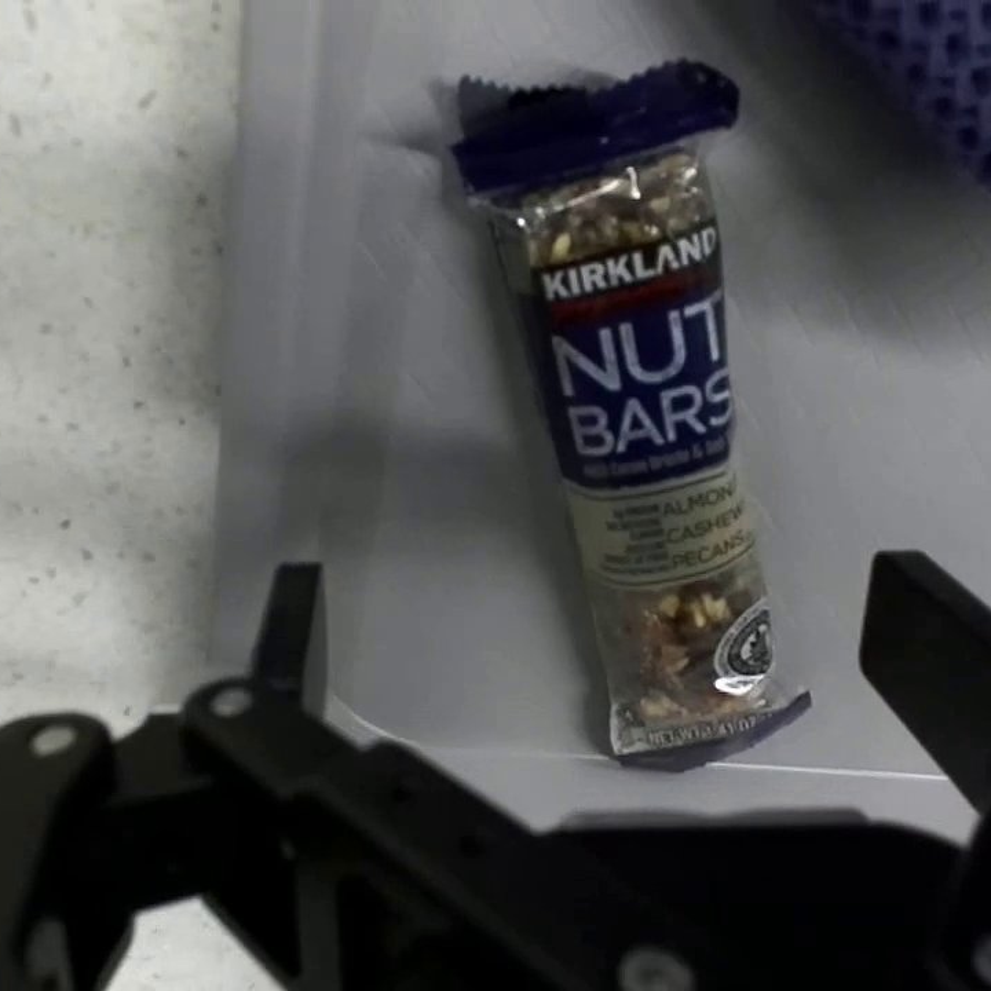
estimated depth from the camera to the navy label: 172 mm
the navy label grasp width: 33 mm
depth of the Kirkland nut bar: 162 mm
